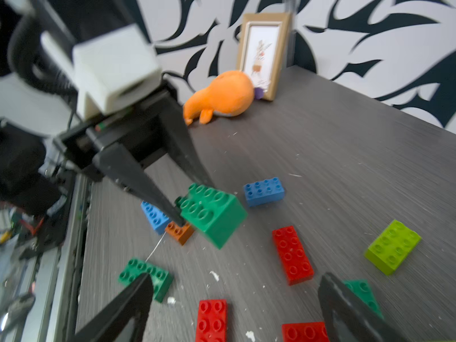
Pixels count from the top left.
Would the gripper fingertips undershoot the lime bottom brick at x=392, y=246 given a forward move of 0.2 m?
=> no
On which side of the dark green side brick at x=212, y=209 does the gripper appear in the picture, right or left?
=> right
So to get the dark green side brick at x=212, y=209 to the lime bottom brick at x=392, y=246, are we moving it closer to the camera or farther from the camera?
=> farther
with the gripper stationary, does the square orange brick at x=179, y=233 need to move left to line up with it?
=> no
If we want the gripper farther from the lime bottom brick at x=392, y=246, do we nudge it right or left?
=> left
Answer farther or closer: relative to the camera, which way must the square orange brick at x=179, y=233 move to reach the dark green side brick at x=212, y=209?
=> closer
